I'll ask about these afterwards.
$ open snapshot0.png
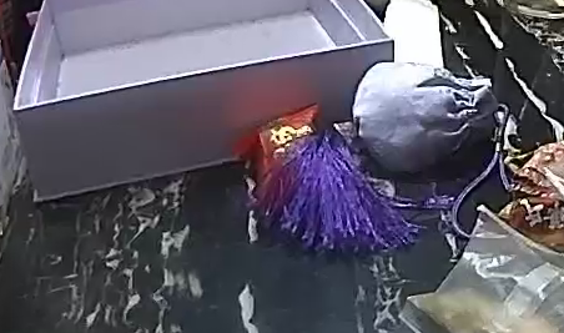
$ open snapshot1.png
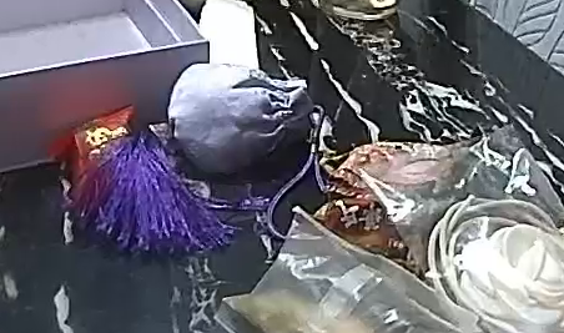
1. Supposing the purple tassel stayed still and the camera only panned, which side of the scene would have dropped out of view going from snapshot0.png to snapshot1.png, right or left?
left
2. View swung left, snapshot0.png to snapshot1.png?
no
